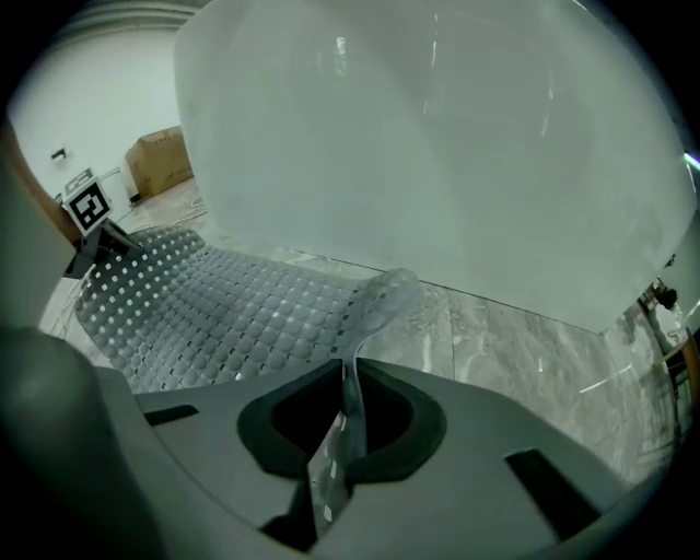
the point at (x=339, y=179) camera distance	23.2 cm
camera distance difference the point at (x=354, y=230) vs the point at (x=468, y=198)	10.0 cm
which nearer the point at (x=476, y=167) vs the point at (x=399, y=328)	the point at (x=476, y=167)
